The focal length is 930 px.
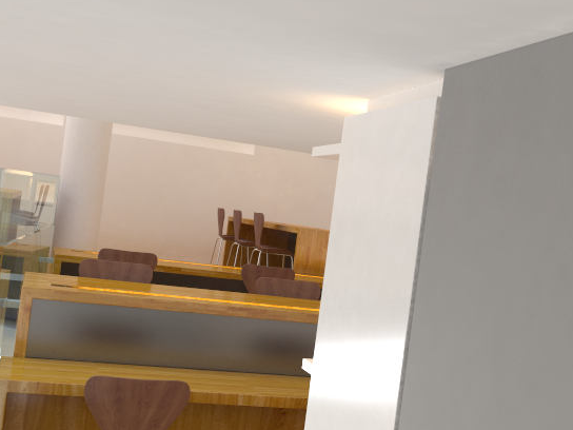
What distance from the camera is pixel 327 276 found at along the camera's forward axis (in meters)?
1.36

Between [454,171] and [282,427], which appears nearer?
[454,171]

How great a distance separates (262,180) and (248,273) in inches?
193

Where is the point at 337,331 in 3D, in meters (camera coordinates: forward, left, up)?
(1.28, -0.07, -0.16)

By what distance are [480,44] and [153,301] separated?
364 centimetres

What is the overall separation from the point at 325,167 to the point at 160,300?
24.3ft

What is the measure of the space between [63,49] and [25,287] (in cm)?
311

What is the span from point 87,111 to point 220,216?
8120 millimetres

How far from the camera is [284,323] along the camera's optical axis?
4.55 m

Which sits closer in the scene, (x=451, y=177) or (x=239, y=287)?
(x=451, y=177)

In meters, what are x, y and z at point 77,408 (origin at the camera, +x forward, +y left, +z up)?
(4.28, 0.93, -0.86)

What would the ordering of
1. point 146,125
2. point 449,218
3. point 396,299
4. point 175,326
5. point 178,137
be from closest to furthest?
point 449,218 → point 396,299 → point 146,125 → point 175,326 → point 178,137

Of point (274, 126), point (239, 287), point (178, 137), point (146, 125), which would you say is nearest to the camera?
point (274, 126)

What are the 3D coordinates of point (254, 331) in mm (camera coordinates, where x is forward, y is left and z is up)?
(4510, 152, -559)

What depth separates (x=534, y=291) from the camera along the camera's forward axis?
30.5 inches

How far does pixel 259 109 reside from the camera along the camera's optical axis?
168 centimetres

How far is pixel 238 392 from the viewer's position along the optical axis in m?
3.98

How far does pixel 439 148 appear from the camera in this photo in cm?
101

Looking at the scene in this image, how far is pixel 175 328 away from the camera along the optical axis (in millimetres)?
4419

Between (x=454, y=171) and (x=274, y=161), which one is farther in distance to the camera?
(x=274, y=161)

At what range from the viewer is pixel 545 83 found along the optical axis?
802 mm

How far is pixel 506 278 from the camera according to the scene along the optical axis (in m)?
0.83

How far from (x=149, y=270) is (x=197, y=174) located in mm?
6078
